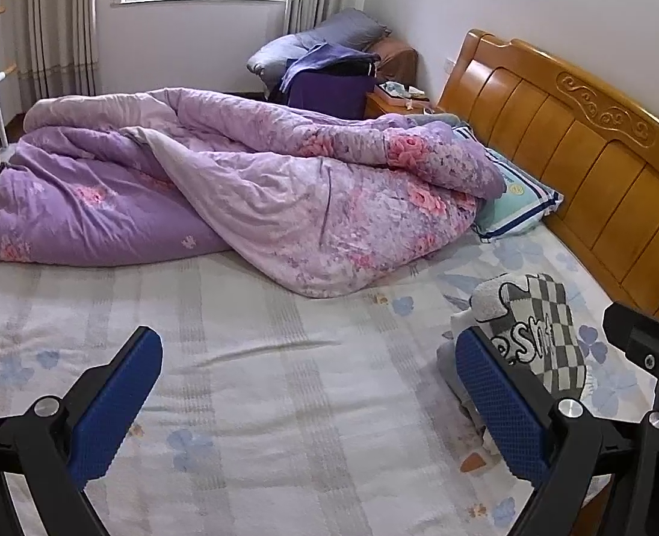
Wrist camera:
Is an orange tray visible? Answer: nope
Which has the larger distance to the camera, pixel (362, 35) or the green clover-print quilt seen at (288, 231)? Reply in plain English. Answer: I can't see the green clover-print quilt here.
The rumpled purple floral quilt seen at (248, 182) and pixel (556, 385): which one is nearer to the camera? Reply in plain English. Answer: Of the rumpled purple floral quilt seen at (248, 182) and pixel (556, 385), the shallower in depth is pixel (556, 385).
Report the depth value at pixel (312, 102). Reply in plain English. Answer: Pixel (312, 102) is at a depth of 81.2 inches.
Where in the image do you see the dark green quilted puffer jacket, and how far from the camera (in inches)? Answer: I can't find the dark green quilted puffer jacket in this picture.
